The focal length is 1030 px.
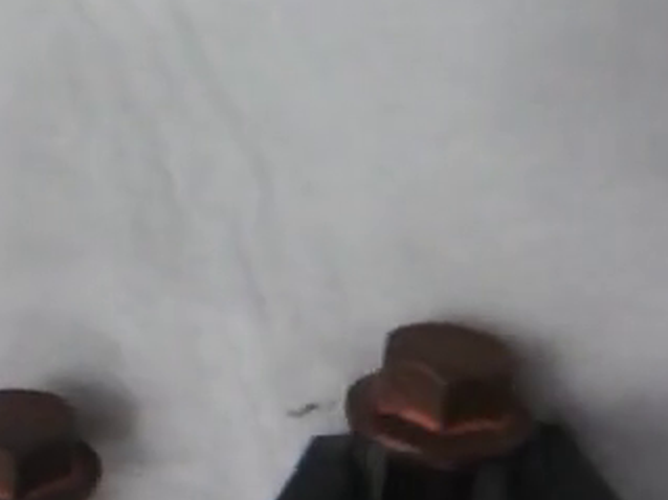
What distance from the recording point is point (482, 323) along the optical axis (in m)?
0.12

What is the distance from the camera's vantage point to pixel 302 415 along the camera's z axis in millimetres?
123

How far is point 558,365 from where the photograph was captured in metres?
0.12

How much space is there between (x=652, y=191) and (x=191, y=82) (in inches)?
2.07

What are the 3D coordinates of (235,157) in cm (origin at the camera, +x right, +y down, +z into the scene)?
(-1.1, -1.1, 11.9)

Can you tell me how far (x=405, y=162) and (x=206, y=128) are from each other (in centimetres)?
2.3

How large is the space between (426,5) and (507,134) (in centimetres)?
1.7

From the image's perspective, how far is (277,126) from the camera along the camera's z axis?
0.12 metres

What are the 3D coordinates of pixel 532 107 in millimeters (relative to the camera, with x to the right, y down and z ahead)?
(21, -15, 110)

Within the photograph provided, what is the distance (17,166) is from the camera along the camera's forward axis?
12.6 cm

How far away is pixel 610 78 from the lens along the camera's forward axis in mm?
107

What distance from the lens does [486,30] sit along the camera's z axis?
0.358 feet

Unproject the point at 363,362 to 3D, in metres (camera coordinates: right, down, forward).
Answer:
(0.003, 0.013, 0.120)

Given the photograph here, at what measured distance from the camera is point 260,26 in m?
0.12

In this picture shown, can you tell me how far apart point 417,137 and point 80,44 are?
40 millimetres

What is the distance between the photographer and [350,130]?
115 millimetres

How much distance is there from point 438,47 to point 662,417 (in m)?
0.05

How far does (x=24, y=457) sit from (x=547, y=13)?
71 mm
